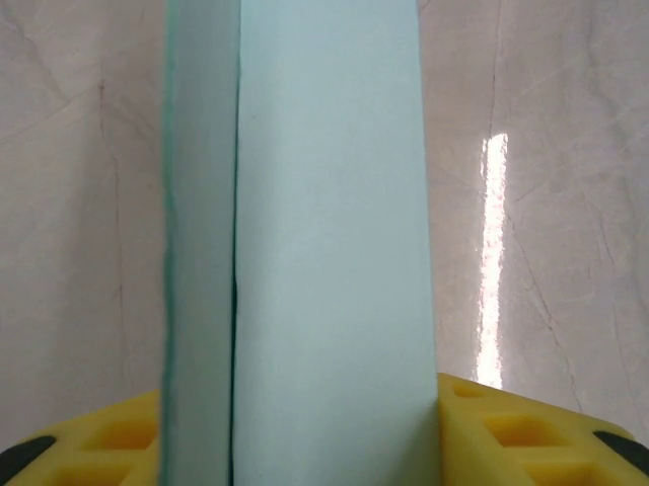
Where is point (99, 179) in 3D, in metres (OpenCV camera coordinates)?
(-0.101, -0.030, 0.182)

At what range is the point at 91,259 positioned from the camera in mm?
177

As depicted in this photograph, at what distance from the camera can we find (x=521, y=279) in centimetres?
17.7

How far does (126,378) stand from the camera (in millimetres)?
170

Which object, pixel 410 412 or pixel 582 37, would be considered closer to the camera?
pixel 410 412

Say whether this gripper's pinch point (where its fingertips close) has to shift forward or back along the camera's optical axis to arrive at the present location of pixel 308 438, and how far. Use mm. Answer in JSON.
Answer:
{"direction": "back", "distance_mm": 23}

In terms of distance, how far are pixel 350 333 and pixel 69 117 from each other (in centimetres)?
18.3

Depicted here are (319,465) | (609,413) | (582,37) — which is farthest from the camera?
(582,37)

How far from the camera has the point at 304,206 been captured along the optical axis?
76 mm

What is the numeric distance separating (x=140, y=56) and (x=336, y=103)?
155 mm

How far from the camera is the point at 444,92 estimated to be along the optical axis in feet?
0.621

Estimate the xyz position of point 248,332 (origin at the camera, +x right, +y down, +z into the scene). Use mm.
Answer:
(-12, 16, 70)

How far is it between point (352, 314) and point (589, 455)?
41 millimetres

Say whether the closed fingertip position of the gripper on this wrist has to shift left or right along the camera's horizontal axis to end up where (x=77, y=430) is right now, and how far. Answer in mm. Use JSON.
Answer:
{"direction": "left", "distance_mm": 41}

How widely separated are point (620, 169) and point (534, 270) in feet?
0.212

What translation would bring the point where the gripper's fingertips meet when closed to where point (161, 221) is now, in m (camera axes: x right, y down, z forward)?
(-0.072, -0.046, 0.087)

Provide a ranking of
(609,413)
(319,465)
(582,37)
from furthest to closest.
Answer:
(582,37), (609,413), (319,465)

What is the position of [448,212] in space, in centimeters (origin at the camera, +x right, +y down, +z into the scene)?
(5.9, -1.5, 18.1)

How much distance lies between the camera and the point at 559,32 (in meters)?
0.194

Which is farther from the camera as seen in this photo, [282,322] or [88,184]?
[88,184]

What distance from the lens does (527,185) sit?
0.183 m

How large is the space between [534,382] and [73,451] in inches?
6.86

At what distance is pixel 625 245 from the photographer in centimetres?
18.0

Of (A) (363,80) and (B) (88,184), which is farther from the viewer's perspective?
(B) (88,184)

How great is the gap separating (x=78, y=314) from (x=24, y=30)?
14.1 cm

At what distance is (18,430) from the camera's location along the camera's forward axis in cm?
16.7

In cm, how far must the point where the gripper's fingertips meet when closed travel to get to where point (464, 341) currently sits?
10.3
